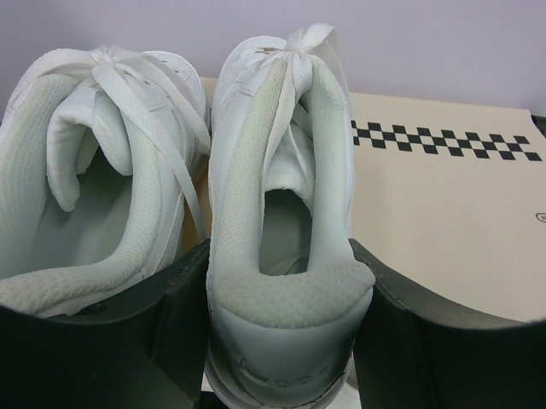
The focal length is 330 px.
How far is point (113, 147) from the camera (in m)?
0.139
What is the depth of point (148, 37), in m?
0.324
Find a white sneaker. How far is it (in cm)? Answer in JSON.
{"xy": [288, 289], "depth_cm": 8.5}
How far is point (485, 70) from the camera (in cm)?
33.0
